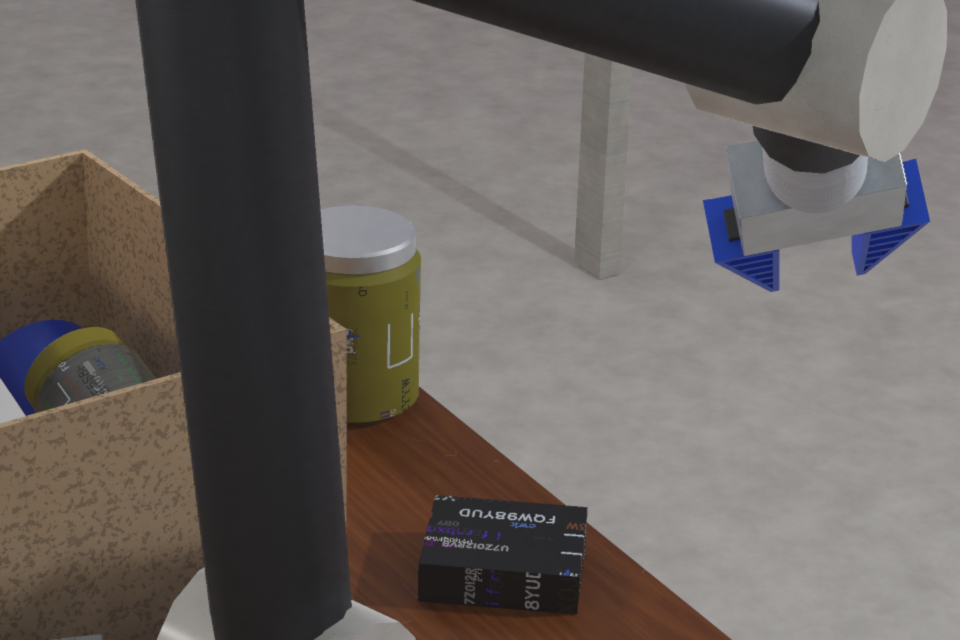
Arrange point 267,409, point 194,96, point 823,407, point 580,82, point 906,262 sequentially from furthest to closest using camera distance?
point 580,82, point 906,262, point 823,407, point 267,409, point 194,96

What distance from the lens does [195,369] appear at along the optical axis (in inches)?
29.49

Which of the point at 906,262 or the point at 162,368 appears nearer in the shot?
the point at 162,368

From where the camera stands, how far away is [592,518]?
8.544ft

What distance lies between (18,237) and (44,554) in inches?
12.73

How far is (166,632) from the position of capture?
832 mm

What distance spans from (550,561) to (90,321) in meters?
0.373

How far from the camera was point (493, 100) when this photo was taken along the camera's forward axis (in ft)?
12.752

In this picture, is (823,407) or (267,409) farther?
(823,407)

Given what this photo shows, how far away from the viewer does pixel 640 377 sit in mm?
2937

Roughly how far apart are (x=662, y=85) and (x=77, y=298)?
2.696 m

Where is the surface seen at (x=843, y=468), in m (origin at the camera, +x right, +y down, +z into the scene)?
(0.458, 0.187, 2.730)

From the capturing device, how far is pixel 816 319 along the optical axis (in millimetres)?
3114

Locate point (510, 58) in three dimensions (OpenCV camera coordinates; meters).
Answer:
(0.058, -0.494, 4.093)

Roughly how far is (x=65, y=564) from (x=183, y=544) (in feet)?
0.221

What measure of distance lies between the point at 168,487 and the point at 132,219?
257mm

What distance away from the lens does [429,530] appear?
1231 mm

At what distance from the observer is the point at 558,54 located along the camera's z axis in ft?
13.522

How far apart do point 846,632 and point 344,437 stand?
4.452 feet

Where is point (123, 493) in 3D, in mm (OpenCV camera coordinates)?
(-179, 87, 1090)

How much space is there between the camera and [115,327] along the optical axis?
1370 mm

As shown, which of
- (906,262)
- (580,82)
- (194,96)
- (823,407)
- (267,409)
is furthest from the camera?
(580,82)

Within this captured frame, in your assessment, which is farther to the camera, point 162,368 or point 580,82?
point 580,82
